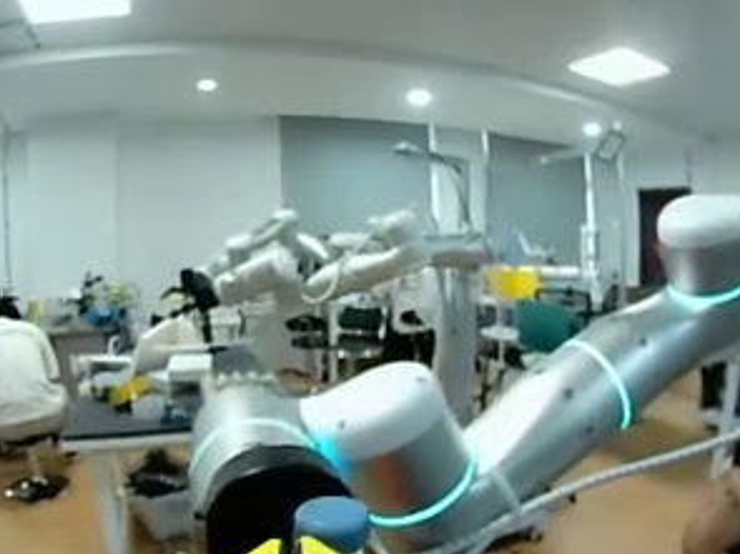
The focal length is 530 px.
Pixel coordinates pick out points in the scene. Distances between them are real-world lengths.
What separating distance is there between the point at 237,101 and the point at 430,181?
2342mm

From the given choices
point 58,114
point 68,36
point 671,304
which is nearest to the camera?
point 671,304

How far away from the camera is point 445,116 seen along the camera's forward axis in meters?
5.332

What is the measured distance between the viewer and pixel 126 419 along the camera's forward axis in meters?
1.329

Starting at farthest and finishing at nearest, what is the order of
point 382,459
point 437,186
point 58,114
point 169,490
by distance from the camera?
point 437,186 → point 58,114 → point 169,490 → point 382,459

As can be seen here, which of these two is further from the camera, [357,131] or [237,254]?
[357,131]

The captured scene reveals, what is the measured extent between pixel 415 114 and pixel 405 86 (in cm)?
95.6

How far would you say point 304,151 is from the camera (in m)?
5.221

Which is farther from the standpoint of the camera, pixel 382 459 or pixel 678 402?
pixel 678 402

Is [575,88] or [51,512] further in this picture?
[575,88]

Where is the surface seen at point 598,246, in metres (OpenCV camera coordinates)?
(2.099, -0.319, 4.584)

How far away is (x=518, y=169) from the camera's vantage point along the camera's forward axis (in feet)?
20.321

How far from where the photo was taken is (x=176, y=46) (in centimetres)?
308.2

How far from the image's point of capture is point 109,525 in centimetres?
127.6

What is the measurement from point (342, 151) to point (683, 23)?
355.8 cm

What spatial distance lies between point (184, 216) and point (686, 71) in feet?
15.011

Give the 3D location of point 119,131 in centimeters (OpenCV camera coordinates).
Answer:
(-224.0, -140.6, 439.7)

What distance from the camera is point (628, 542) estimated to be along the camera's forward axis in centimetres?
194.3

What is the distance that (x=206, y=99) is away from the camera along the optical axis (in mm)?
4229

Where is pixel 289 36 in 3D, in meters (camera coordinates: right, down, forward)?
(-0.484, -1.645, 3.327)

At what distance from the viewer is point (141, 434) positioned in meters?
1.242

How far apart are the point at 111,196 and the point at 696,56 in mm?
4923

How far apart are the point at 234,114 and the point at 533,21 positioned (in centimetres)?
291.6
